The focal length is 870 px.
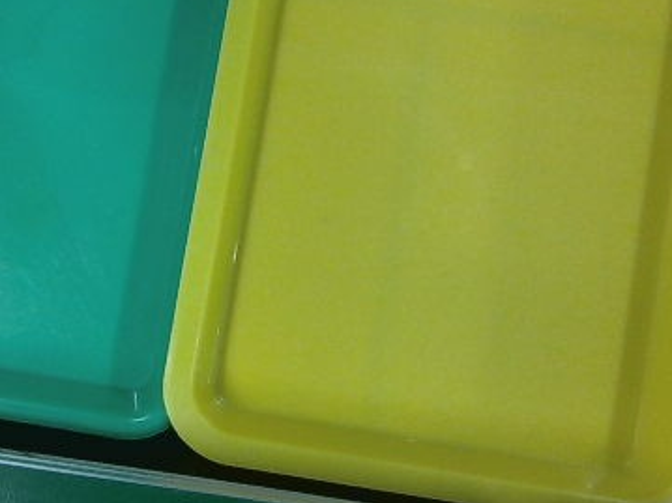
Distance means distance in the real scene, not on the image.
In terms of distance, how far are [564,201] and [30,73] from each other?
0.277 m

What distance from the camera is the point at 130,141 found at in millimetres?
429

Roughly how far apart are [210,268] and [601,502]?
21.1cm

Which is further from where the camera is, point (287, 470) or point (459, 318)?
point (459, 318)

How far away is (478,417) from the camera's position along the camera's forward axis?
444mm

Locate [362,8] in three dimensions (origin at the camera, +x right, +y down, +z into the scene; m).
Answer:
(0.013, -0.124, 0.448)

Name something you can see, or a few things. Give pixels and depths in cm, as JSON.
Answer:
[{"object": "yellow tray", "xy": [480, 135], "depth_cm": 45.3}]

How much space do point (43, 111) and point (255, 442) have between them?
0.194 metres

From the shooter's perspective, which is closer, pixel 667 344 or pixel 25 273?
pixel 25 273

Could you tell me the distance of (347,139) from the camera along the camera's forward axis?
443 millimetres

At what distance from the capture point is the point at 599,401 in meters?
0.453

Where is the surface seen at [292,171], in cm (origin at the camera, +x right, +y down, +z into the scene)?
(-2.2, -4.1, 43.8)

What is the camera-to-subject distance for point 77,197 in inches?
16.69

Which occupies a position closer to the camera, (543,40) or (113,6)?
(113,6)

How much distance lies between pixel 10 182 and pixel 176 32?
0.113 metres

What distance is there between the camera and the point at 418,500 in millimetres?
420

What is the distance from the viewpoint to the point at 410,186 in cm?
44.7

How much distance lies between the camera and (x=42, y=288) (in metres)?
0.419
